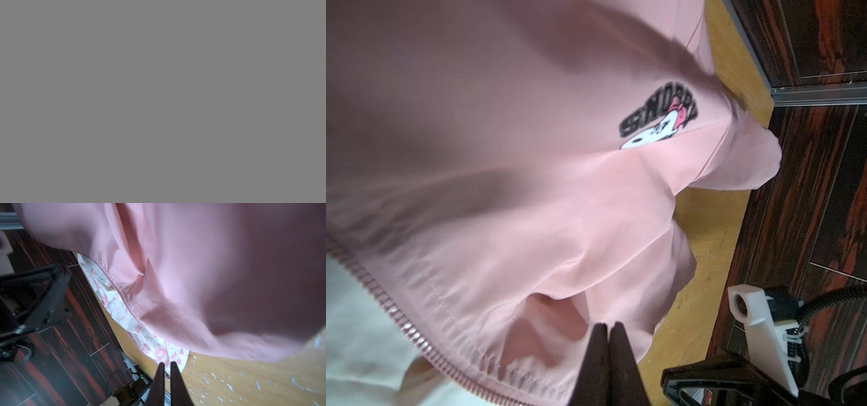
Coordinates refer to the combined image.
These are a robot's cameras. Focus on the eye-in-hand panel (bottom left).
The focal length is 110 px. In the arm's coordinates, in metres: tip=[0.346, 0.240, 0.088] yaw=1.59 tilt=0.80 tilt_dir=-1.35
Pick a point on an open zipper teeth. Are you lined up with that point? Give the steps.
Open zipper teeth: pixel (122, 297)
Where the gripper would land, going straight down: (210, 319)
Error right in the picture ≈ -0.135 m
Error up in the picture ≈ -0.011 m (measured in the arm's xy plane; from this camera angle, the point appears above the landing spot)
Picture right, in the arm's axes = (cos(yaw), sin(yaw)) = (cos(1.59), sin(1.59)) = (-0.019, 1.000)
Picture up, in the arm's axes = (-sin(yaw), cos(yaw)) = (-1.000, -0.019)
Move = error right × picture right + error up × picture up = -0.135 × (-0.019, 1.000) + (-0.011) × (-1.000, -0.019) = (0.014, -0.135) m
Target = tip + move = (0.346, 0.240) + (0.014, -0.135) = (0.360, 0.105) m
Length of the move = √(0.014² + (-0.135)²) = 0.136 m
Lined up (within 0.02 m)? 0.136 ≥ 0.02, so no
